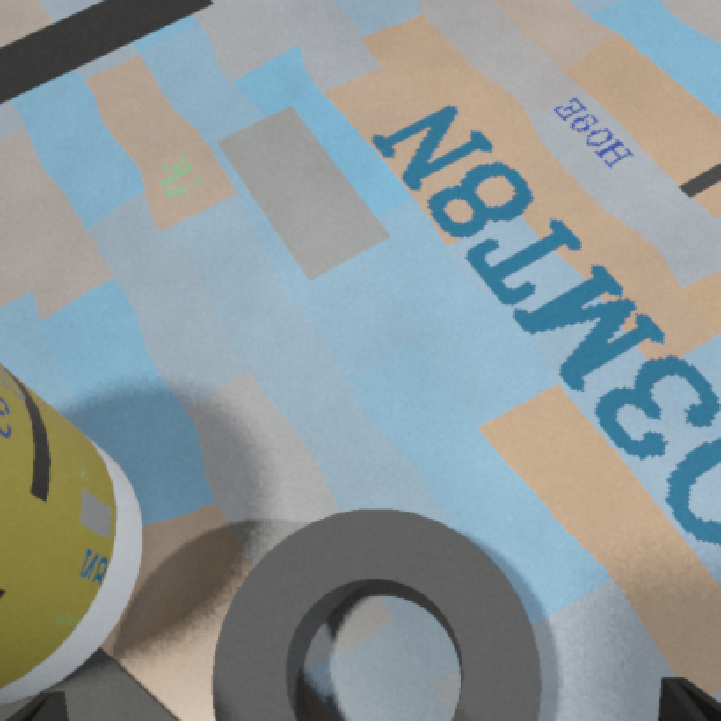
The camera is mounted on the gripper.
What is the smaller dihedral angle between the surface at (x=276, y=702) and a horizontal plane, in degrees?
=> 1
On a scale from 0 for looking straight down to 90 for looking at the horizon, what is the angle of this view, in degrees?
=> 28
